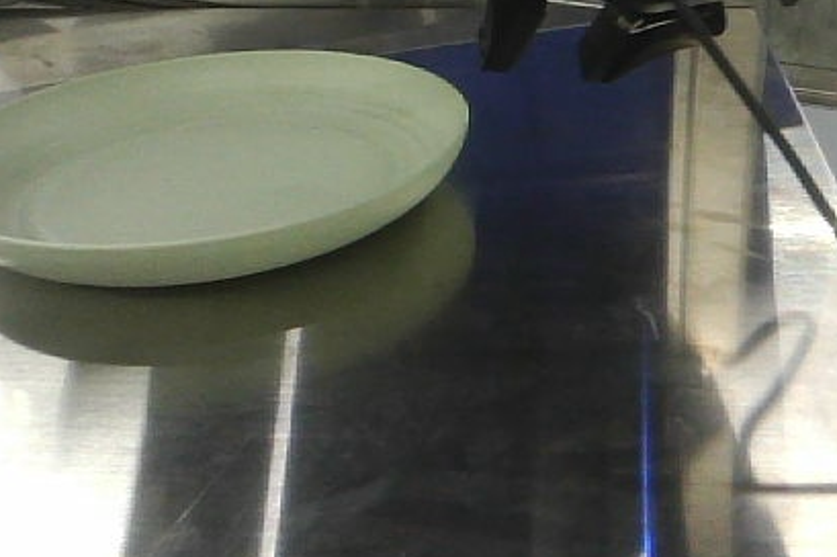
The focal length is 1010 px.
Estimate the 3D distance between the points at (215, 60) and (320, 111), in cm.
6.5
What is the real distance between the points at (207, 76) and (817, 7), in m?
0.468
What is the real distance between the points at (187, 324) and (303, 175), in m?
0.103
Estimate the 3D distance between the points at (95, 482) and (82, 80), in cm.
28.4
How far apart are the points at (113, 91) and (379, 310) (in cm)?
22.0
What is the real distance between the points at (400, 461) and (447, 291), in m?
0.138
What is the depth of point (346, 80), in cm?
53.3
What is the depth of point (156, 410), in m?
0.362
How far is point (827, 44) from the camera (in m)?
0.787
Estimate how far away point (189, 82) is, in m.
0.533
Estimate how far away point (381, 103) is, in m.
0.521
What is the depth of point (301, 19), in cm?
76.4
